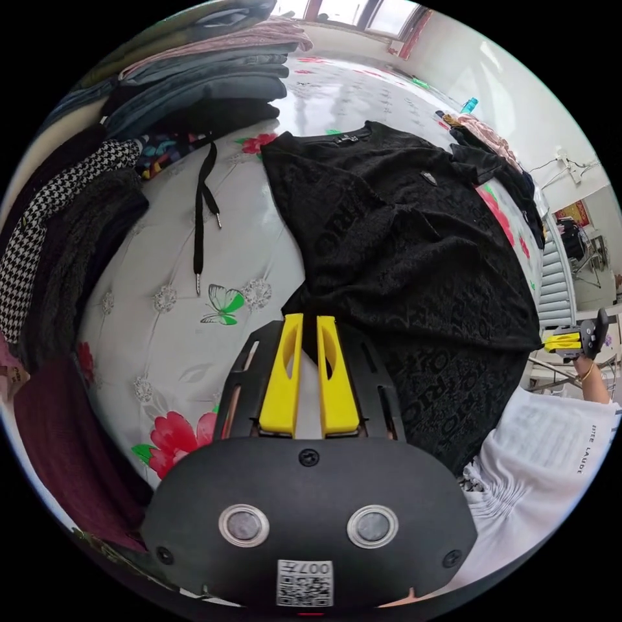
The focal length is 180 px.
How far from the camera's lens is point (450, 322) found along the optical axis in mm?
196

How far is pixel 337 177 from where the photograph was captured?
7.58 inches

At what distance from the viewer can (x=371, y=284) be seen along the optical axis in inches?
7.24

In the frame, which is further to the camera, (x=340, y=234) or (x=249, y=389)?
(x=340, y=234)

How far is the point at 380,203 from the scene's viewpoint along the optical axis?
0.199 meters

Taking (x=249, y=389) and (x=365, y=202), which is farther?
(x=365, y=202)

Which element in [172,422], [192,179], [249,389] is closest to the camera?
[249,389]

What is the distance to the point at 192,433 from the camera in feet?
0.472

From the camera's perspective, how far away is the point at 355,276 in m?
0.185

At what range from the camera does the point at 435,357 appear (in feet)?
0.617

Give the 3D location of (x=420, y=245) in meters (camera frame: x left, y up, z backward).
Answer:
(-0.140, 0.091, -0.202)

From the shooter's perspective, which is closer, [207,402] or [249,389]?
[249,389]

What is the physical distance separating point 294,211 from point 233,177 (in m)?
0.109

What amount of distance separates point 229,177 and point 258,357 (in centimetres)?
24.5

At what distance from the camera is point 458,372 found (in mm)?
191

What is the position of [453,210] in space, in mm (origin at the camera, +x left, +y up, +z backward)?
(-241, 179, -224)

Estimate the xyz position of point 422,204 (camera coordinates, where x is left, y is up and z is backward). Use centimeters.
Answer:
(-16.5, 16.7, -21.5)

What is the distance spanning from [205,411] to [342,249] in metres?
0.220

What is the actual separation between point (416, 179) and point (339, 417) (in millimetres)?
356

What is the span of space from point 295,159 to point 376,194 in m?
0.117

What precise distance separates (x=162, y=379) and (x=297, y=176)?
282 mm

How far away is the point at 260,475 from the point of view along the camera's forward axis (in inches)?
1.57

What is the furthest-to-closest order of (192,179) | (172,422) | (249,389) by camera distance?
(192,179) → (172,422) → (249,389)
